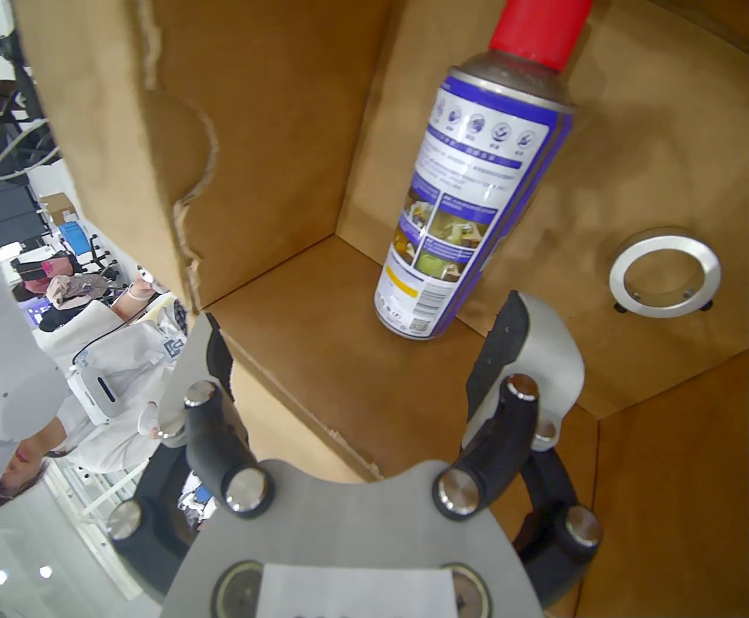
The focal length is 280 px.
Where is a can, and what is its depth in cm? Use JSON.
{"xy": [467, 205], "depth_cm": 13.6}
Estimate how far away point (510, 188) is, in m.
0.128
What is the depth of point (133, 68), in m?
0.092
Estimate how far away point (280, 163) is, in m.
0.173
